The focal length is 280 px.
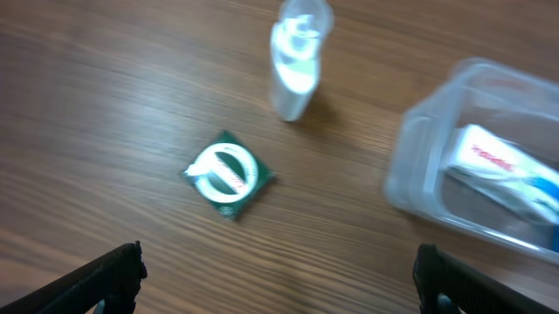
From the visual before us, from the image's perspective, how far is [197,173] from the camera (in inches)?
10.39

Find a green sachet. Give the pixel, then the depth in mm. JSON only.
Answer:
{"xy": [228, 174], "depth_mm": 264}

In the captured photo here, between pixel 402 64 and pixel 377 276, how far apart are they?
0.771 feet

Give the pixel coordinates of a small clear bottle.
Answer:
(297, 60)

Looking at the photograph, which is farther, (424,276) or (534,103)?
(534,103)

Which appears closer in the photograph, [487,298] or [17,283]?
[487,298]

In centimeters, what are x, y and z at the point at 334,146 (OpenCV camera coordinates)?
(5.8, -1.3, 30.6)

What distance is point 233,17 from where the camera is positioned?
12.45 inches

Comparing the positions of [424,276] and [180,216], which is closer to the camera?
[424,276]

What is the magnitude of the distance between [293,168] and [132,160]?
165 mm

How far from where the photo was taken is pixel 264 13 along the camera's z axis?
1.049 ft

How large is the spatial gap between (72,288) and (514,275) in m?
0.395

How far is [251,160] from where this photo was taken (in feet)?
0.882

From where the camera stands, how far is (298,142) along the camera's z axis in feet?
0.994

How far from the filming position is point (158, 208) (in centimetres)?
28.2

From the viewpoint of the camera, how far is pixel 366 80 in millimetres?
318

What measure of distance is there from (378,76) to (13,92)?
0.385 metres

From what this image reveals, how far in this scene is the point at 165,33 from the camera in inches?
12.11

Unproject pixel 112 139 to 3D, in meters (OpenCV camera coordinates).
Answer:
(-0.172, -0.018, 0.287)
